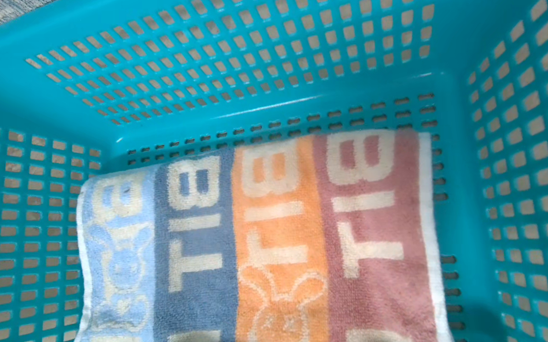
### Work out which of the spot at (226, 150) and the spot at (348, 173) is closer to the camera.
spot at (348, 173)

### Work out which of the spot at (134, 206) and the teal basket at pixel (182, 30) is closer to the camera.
teal basket at pixel (182, 30)

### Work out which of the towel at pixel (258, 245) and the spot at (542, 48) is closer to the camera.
spot at (542, 48)

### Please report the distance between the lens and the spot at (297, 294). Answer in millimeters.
202

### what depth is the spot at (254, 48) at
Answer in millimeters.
206

